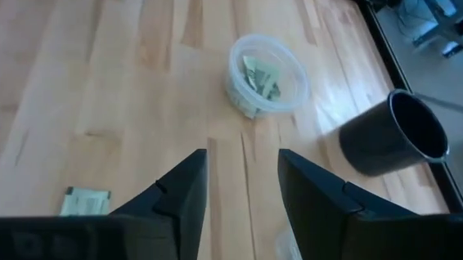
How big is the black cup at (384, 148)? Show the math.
Physical size: about 12.3 cm
Edge pixels: (356, 168), (434, 115)
Size in pixels = sqrt((434 - 356)^2 + (168 - 115)^2) = 94 px
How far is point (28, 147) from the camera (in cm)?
21.9
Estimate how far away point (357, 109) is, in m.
0.437
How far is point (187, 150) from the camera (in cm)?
27.9
